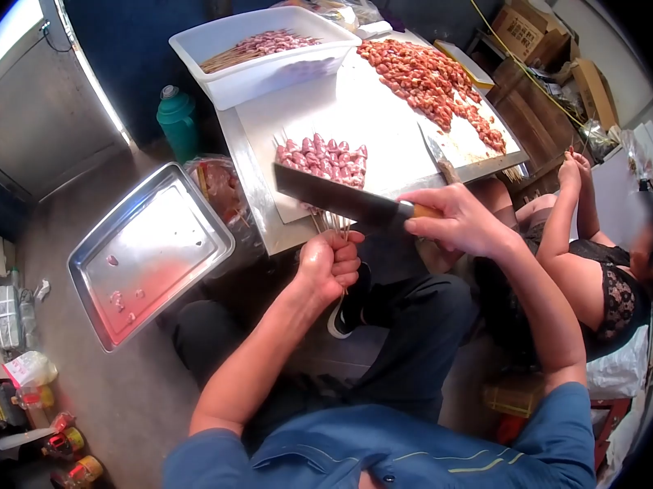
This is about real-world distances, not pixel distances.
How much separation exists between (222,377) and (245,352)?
0.149ft

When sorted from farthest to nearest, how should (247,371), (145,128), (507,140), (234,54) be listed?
(145,128)
(507,140)
(234,54)
(247,371)

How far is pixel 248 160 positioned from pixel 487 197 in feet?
2.04

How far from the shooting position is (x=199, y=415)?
234 mm

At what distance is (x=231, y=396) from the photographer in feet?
0.81

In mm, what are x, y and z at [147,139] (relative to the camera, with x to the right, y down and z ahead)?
(-796, -488, 844)

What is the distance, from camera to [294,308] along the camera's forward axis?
29.8 centimetres

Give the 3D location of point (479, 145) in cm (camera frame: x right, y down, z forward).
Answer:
(40.5, -26.0, 53.0)

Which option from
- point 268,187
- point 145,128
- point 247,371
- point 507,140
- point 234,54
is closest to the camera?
point 247,371

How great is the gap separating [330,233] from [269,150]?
0.621 feet

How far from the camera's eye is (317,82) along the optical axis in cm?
47.8

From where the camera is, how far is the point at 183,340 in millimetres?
301

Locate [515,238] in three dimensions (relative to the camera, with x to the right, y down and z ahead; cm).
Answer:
(21.2, -0.8, 22.1)

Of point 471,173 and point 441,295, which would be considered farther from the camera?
point 471,173

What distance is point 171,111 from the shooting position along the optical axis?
0.60 meters

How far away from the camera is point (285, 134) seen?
1.334 ft

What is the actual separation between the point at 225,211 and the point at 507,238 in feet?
2.00

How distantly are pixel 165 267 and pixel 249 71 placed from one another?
494mm

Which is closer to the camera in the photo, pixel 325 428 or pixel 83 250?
pixel 325 428

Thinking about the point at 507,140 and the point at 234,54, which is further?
the point at 507,140

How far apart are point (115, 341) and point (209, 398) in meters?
0.44

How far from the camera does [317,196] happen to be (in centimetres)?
35.0

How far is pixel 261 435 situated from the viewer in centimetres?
28.0
